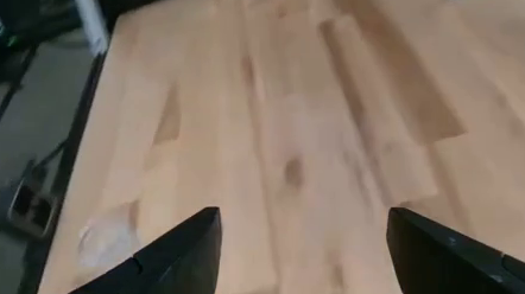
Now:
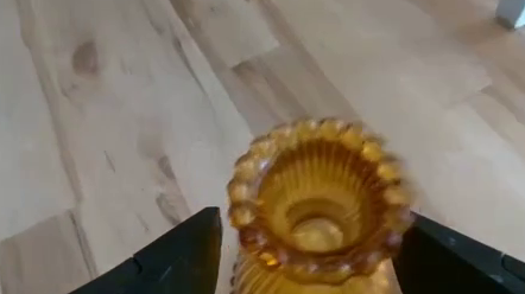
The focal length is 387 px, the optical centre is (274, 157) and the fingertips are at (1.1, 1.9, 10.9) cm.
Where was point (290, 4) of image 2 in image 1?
[453, 155]
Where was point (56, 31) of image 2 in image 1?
[275, 146]
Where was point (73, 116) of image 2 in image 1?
[281, 219]
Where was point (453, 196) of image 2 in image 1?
out of view
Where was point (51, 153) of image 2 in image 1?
[266, 244]
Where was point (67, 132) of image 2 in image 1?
[276, 230]
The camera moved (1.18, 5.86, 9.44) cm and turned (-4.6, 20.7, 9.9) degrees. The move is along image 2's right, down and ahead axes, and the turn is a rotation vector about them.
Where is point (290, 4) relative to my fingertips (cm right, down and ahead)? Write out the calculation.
Same point in image 1: (453, 155)
Lens distortion: small
With the camera's turn undone = (453, 155) rotated by (4.6, -20.7, -9.9) degrees = (298, 109)
Shift in y = 109 - 4 = 105 px
Pixels from centre = 109 - 157 = -48 px
Depth = (focal length * move down - pixels from centre * move ahead) / shift = (387 * 5.86 - (-48) * 9.44) / 105 = (2267.82 - (-453.12)) / 105 = 2720.94 / 105 = 25.9 cm
Right of the camera = (x - centre x) * depth / focal length = (290 - 274) * 25.9 / 387 = 1.1 cm
Down from the camera = (y - centre y) * depth / focal length = (4 - 157) * 25.9 / 387 = -10.2 cm
From the fingertips = (right, down, depth) - fingertips = (1.1, -10.2, 25.9) - (1.1, 1.9, 10.9) = (0.0, -12.1, 15.0) cm
Between the fingers? no
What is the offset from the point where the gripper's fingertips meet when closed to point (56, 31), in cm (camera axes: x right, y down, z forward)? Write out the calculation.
Same point in image 1: (275, 146)
Lens distortion: small
With the camera's turn undone = (275, 146) rotated by (4.6, -20.7, -9.9) degrees = (124, 126)
Shift in y = 126 - 31 = 95 px
Pixels from centre = 126 - 157 = -31 px
Depth = (focal length * move down - pixels from centre * move ahead) / shift = (387 * 5.86 - (-31) * 9.44) / 95 = (2267.82 - (-292.64)) / 95 = 2560.46 / 95 = 27.0 cm
Right of the camera ~ -15.4 cm
Down from the camera ~ -8.9 cm
From the fingertips = (right, down, depth) - fingertips = (-15.4, -8.9, 27.0) - (1.1, 1.9, 10.9) = (-16.5, -10.8, 16.1) cm
Between the fingers? no
